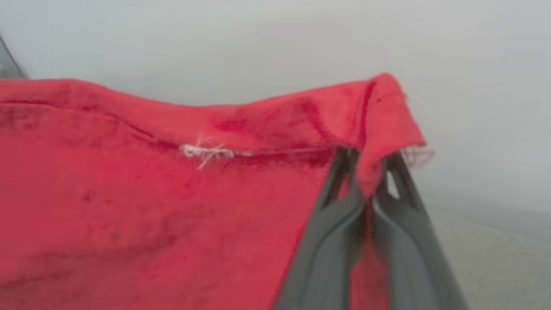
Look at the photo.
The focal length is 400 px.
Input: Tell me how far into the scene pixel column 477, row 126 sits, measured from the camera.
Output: 54 cm
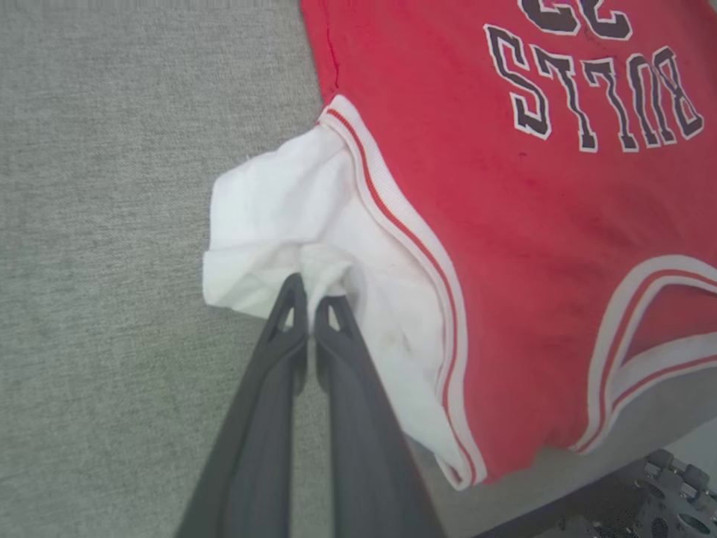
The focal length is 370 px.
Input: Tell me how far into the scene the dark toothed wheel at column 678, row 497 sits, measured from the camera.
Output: 39 cm
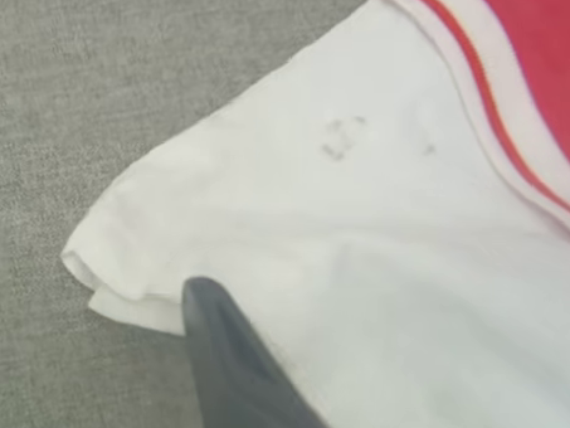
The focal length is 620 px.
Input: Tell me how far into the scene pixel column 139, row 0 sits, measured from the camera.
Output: 18 cm
